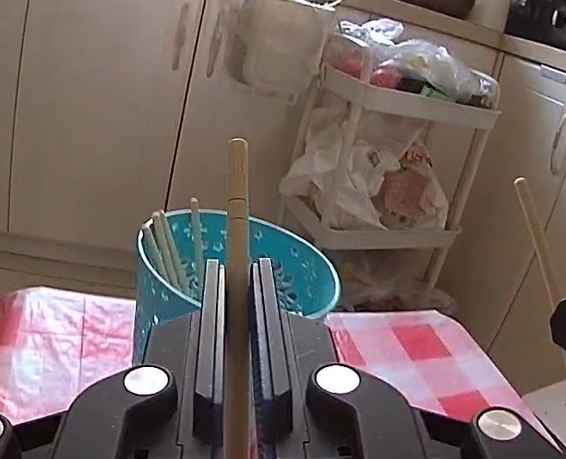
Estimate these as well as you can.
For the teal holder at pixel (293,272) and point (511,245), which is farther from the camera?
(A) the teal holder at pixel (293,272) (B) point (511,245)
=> (B)
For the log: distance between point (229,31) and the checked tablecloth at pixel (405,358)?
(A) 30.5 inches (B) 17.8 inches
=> (A)
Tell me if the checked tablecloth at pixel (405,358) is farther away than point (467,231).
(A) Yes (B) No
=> (B)
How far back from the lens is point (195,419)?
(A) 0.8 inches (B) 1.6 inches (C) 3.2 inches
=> (C)
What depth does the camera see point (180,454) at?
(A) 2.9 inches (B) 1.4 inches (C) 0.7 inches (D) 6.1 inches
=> (A)
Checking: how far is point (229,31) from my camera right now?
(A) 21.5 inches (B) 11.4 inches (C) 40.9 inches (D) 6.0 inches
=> (C)
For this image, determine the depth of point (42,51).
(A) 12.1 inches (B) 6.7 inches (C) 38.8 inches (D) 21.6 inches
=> (C)
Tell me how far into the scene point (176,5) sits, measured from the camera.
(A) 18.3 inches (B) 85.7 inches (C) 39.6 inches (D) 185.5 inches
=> (C)
